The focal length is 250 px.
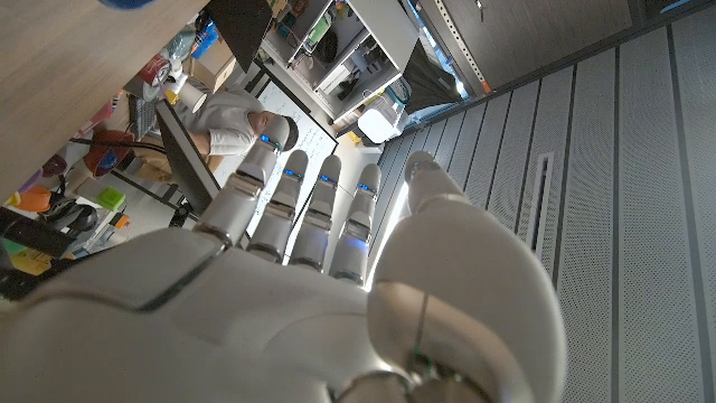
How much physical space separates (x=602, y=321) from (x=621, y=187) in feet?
2.001

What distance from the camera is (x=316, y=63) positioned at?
223.4 centimetres

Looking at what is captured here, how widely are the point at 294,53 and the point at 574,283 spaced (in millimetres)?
2286

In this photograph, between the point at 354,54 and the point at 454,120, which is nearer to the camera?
the point at 354,54

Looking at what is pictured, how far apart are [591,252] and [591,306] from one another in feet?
0.757

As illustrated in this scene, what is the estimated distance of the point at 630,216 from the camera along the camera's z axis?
110.6 cm

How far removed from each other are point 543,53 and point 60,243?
2504 mm

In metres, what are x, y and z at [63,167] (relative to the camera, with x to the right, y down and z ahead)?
(-0.655, -0.084, 0.562)

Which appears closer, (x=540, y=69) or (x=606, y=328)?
(x=606, y=328)

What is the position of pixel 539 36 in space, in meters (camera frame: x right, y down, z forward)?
(1.270, -1.076, 1.689)

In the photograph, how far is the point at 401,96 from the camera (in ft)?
7.472

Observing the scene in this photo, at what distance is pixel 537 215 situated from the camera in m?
1.388

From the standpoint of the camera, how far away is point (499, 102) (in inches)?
81.41

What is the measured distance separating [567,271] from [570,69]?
138.5 centimetres

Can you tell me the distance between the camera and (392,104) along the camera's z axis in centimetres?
212.7

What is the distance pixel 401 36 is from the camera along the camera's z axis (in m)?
1.795

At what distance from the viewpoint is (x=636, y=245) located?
1.045 m

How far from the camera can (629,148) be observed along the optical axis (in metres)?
1.241

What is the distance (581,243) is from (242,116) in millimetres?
1838

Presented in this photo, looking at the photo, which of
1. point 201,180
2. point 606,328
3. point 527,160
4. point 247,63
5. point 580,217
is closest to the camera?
point 201,180

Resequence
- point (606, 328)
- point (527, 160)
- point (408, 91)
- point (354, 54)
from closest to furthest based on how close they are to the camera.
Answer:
point (606, 328), point (527, 160), point (354, 54), point (408, 91)

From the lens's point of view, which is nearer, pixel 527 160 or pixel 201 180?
pixel 201 180

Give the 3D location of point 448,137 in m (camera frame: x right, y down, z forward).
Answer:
(0.891, -0.611, 2.328)
